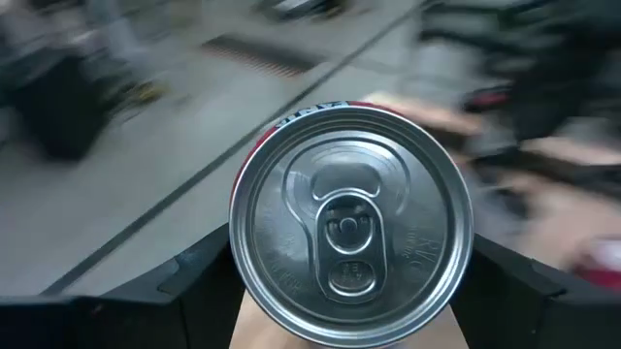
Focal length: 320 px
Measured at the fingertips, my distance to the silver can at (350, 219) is 0.041 m.
